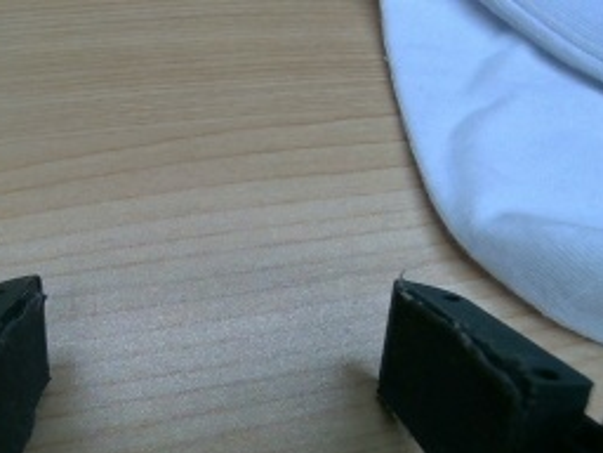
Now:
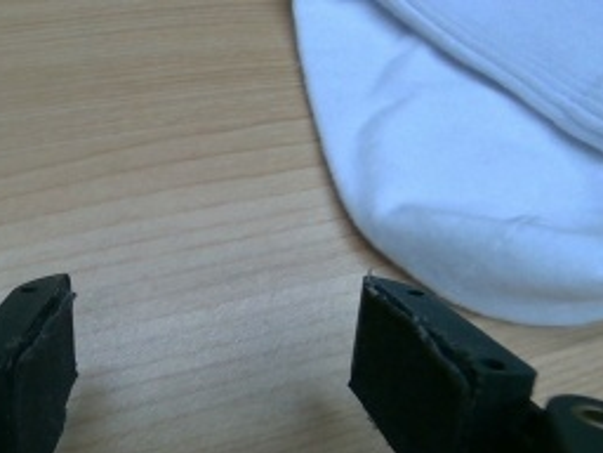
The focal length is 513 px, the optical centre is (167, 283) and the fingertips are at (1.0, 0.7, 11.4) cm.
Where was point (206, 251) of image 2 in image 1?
[283, 249]
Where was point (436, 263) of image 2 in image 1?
[546, 278]
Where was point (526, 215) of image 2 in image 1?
out of view
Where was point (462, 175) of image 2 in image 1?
[570, 185]
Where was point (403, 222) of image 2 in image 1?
[508, 232]
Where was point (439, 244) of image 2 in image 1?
[551, 258]
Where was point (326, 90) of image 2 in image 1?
[415, 87]
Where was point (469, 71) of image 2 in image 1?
[579, 74]
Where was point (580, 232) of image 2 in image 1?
out of view
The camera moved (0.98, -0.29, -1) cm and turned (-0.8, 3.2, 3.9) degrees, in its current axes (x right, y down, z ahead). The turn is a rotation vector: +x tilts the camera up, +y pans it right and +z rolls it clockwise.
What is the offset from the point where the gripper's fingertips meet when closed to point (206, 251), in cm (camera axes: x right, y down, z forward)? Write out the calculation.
Same point in image 1: (283, 249)
Lens distortion: small
With the camera's turn undone = (283, 249) rotated by (0.8, -3.2, -3.9) degrees = (251, 235)
Parallax in x = 251 - 206 = 45 px
Pixels from centre = 251 - 167 = 84 px
Depth = (focal length * move right - pixels from centre * move ahead) / parallax = (513 * 0.98 - 84 * (-1)) / 45 = (502.74 - (-84)) / 45 = 586.74 / 45 = 13.0 cm
Right of the camera = (x - centre x) * depth / focal length = (206 - 167) * 13.0 / 513 = 1.0 cm
Down from the camera = (y - centre y) * depth / focal length = (251 - 283) * 13.0 / 513 = -0.8 cm
Offset = (right, down, depth) - fingertips = (1.0, -0.8, 13.0) - (1.0, 0.7, 11.4) = (0.0, -1.5, 1.6) cm
Between the fingers? no
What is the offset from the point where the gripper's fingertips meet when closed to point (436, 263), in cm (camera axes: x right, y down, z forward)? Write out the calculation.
Same point in image 1: (546, 278)
Lens distortion: small
With the camera's turn undone = (546, 278) rotated by (0.8, -3.2, -3.9) degrees = (502, 247)
Parallax in x = 502 - 436 = 66 px
Pixels from centre = 502 - 167 = 335 px
Depth = (focal length * move right - pixels from centre * move ahead) / parallax = (513 * 0.98 - 335 * (-1)) / 66 = (502.74 - (-335)) / 66 = 837.74 / 66 = 12.7 cm
Right of the camera = (x - centre x) * depth / focal length = (436 - 167) * 12.7 / 513 = 6.7 cm
Down from the camera = (y - centre y) * depth / focal length = (263 - 283) * 12.7 / 513 = -0.5 cm
Offset = (right, down, depth) - fingertips = (6.7, -0.5, 12.7) - (1.0, 0.7, 11.4) = (5.7, -1.2, 1.3) cm
Between the fingers? no
